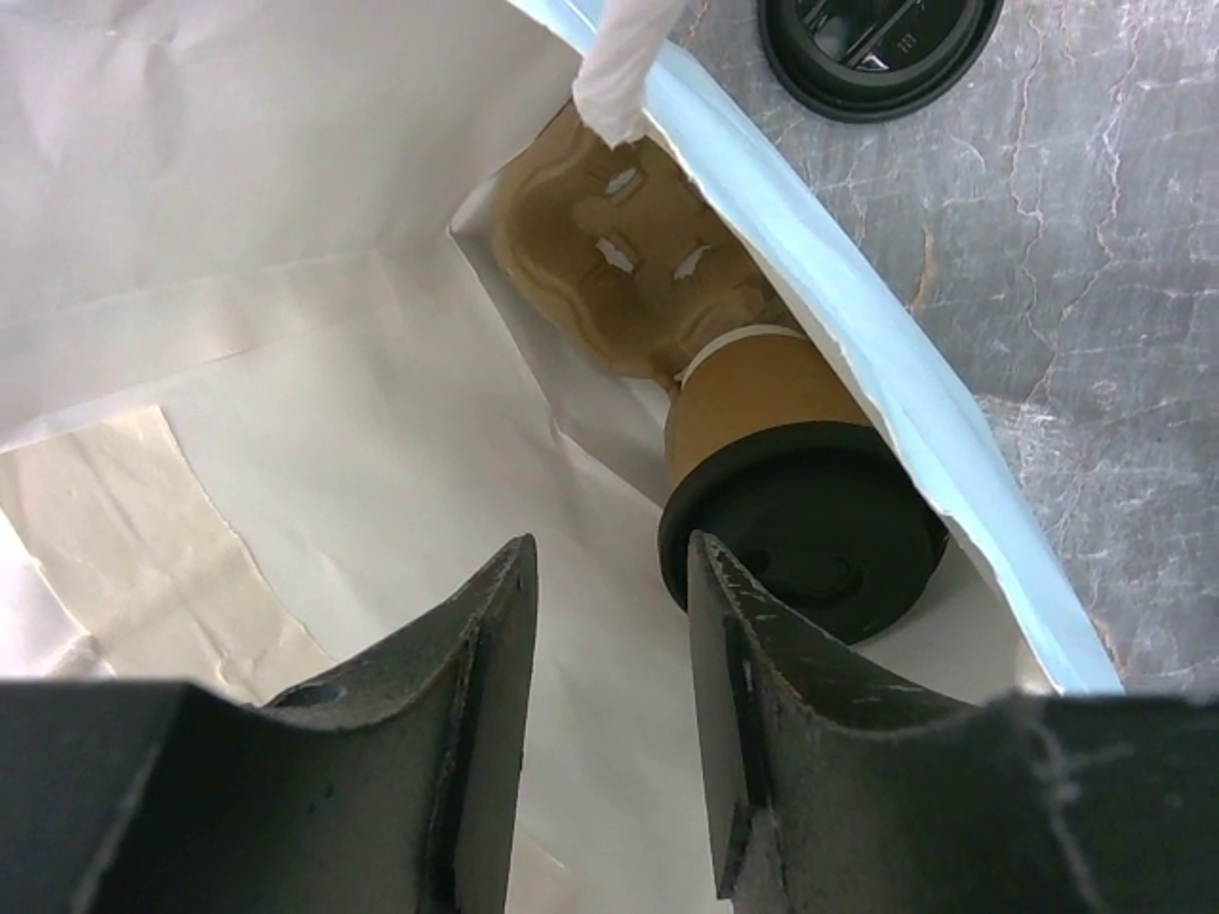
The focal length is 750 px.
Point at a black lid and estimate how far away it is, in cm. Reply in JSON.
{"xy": [810, 503], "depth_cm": 20.9}
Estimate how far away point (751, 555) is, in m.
0.223
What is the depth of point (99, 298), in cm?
14.8
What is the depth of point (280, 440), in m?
0.197
